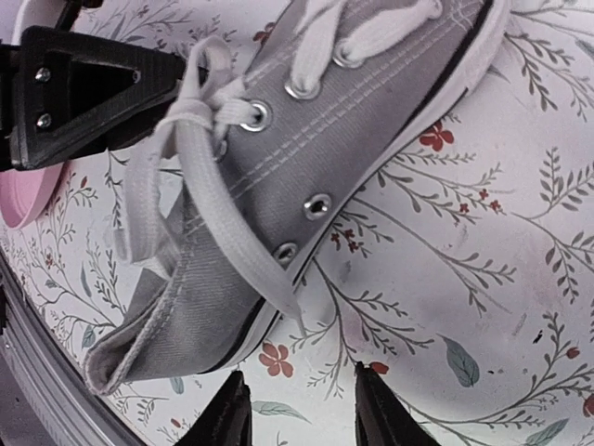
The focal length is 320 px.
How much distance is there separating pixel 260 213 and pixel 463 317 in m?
0.09

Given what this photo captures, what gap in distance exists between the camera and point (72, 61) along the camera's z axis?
0.363 feet

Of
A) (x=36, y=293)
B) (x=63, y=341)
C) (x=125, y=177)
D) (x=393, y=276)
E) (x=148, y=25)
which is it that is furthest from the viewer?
(x=36, y=293)

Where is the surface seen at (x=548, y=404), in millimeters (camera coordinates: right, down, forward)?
(107, 79, 90)

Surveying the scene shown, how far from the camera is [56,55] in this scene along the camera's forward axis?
99 millimetres

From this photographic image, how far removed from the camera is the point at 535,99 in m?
0.10

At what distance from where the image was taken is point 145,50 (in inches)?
4.18

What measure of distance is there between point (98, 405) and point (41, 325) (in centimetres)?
12.0

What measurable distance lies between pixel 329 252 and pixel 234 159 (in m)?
0.06

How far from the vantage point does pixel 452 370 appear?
0.11 meters

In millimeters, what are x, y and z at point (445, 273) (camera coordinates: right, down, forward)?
(58, 21, 114)

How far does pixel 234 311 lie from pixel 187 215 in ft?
0.12

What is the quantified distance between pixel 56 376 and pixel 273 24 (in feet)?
1.20

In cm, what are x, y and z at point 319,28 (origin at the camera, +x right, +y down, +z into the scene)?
(0.6, -5.3, 7.6)

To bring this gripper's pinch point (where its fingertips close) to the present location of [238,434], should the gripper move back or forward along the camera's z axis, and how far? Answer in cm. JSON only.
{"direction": "back", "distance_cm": 2.4}

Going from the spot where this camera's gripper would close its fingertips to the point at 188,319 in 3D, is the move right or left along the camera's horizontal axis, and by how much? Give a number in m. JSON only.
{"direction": "left", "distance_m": 0.036}

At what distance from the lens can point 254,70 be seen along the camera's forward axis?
0.276ft

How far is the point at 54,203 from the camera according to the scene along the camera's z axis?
0.764ft

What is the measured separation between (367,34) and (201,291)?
8.8 centimetres

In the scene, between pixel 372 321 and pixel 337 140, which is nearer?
pixel 337 140

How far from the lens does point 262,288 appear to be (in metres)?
0.08

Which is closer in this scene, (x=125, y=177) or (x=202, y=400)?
(x=125, y=177)

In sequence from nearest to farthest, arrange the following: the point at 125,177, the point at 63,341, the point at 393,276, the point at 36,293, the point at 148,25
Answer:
1. the point at 125,177
2. the point at 393,276
3. the point at 148,25
4. the point at 63,341
5. the point at 36,293

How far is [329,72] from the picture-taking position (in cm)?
8.0

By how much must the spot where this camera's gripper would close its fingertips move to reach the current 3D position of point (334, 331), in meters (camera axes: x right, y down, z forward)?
(0.014, -0.005, 0.037)

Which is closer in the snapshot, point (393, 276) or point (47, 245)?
point (393, 276)

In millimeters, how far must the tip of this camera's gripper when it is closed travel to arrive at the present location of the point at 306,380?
45
